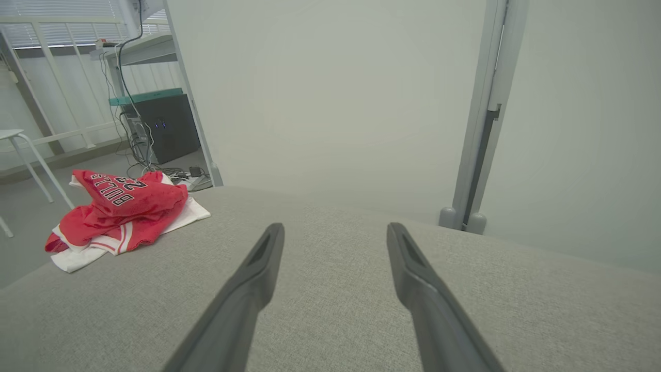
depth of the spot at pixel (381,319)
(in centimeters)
Roughly 24.5 cm.
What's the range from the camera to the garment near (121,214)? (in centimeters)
Roughly 37.5 cm.
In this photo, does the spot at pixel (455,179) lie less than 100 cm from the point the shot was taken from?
Yes.
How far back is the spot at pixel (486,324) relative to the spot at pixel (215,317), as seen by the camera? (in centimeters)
Roughly 16.9 cm.
